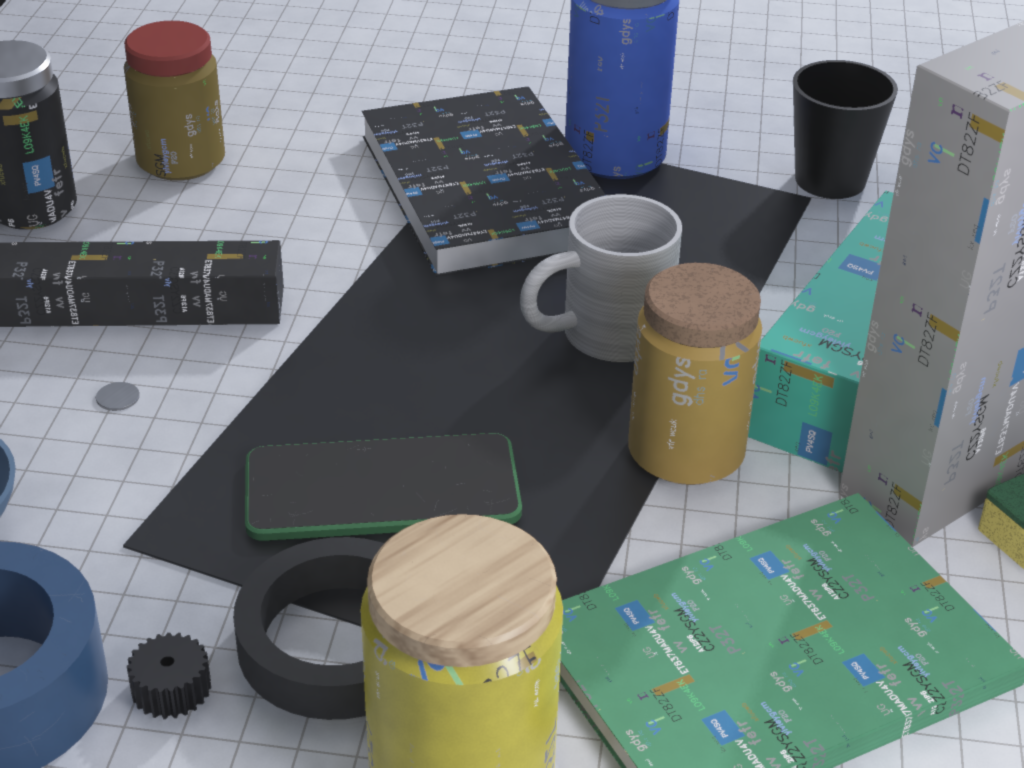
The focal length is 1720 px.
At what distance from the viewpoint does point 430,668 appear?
714mm

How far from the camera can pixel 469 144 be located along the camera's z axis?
1217 millimetres

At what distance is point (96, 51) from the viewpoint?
4.487 ft

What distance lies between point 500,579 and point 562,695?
0.452ft

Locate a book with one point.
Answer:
(480,177)

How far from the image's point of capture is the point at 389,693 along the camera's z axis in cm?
73.3

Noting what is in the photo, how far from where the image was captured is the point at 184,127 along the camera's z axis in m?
1.186

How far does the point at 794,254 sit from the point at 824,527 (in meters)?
0.289

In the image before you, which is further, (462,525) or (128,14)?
(128,14)

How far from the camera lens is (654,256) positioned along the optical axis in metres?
1.014

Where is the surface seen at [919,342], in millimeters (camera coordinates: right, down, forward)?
(206, -21, 870)

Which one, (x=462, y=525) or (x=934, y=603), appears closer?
(x=462, y=525)

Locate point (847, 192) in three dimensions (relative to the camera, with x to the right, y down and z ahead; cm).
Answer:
(23.6, -13.5, 121.2)

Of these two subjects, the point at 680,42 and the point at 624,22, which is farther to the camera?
the point at 680,42

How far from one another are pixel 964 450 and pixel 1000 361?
2.17 inches

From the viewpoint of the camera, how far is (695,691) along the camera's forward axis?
82.8cm

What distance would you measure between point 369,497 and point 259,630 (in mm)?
125

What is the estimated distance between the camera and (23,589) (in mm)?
846

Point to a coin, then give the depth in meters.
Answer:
(117, 396), 1.022 meters
